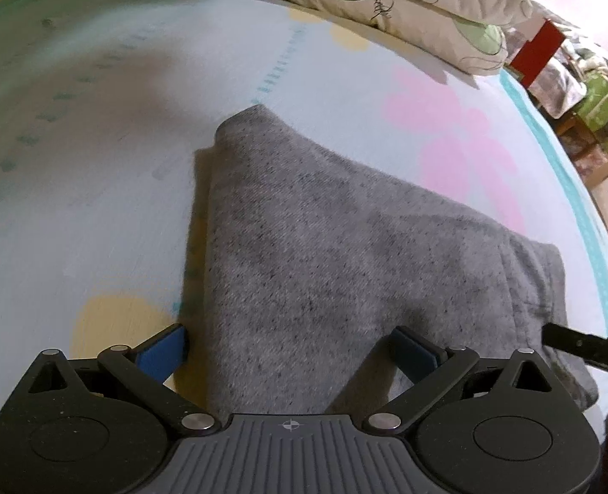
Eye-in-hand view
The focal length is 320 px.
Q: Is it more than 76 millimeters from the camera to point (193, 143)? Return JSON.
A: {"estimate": true}
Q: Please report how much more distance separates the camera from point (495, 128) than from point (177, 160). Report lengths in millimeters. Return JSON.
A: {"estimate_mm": 230}
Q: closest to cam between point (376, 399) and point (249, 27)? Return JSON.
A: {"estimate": "point (376, 399)"}
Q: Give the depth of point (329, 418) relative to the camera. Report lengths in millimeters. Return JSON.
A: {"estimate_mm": 62}
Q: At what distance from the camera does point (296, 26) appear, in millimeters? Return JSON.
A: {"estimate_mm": 344}
